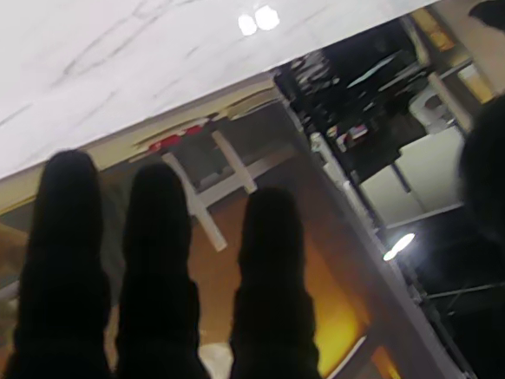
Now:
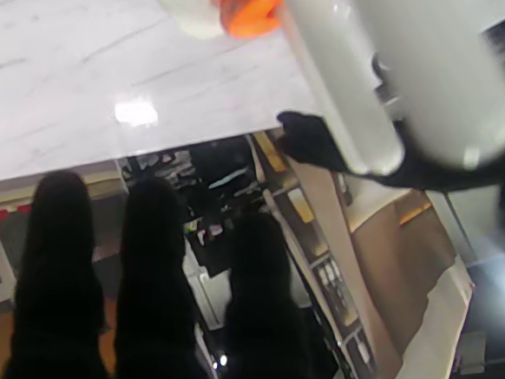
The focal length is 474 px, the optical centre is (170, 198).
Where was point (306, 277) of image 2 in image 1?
hidden
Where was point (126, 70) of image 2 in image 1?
out of view
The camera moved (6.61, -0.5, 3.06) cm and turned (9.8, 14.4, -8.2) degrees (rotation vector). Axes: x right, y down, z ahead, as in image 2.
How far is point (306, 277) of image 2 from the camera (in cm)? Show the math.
Same point in image 1: hidden, so can't triangulate
Depth: about 117.6 cm
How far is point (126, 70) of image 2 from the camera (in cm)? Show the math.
Same point in image 1: out of view, so can't triangulate
Depth: about 29.2 cm
